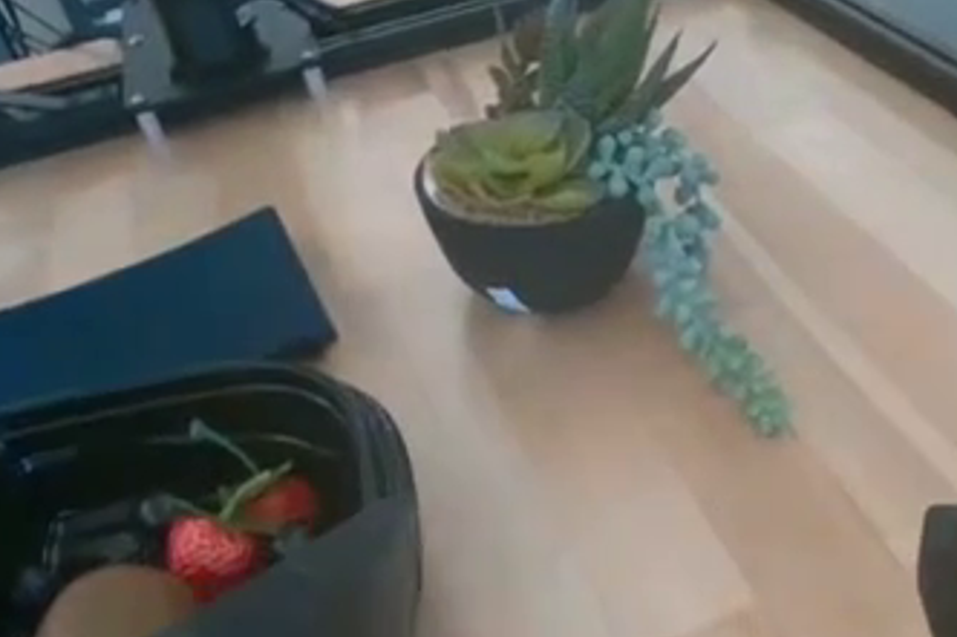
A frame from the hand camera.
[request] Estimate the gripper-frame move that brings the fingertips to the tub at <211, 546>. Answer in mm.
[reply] Left: 129 mm, then down: 88 mm, then forward: 170 mm
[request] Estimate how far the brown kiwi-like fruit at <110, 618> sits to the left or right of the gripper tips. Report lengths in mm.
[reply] Left: 141 mm
